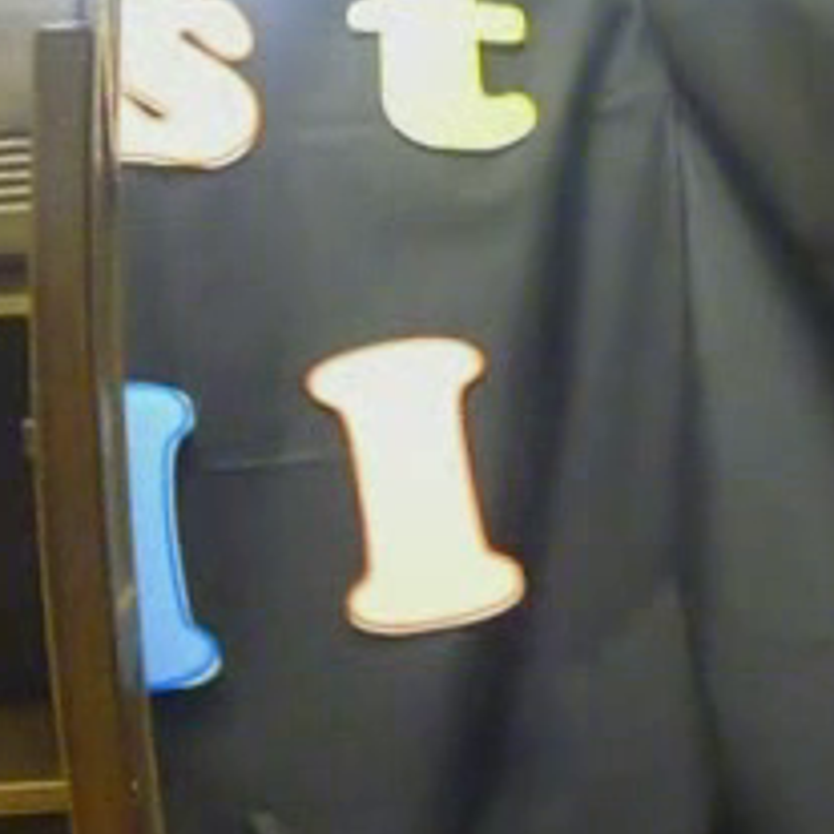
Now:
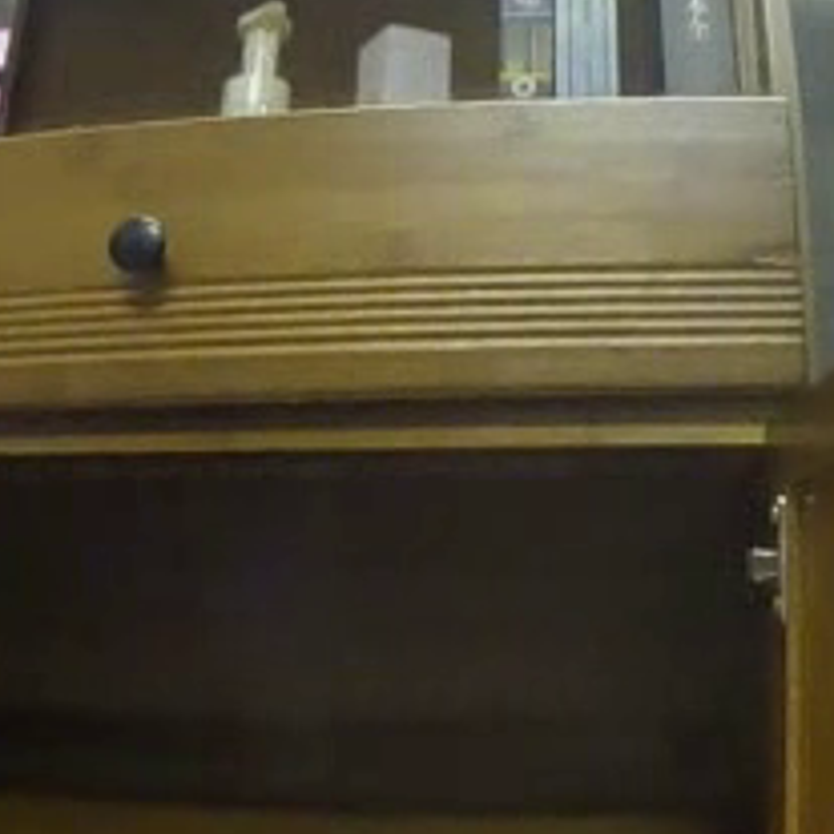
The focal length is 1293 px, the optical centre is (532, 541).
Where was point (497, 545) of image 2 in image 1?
out of view
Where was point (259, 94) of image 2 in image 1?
out of view
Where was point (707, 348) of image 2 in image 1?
out of view
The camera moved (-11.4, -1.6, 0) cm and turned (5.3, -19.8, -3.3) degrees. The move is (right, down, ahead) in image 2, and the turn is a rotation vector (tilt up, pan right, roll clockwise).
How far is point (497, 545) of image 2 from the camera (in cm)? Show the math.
In image 1: out of view, so can't triangulate
Depth by eye ≈ 84.4 cm
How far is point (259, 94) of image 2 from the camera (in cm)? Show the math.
In image 1: out of view, so can't triangulate
Depth by eye ≈ 80.0 cm
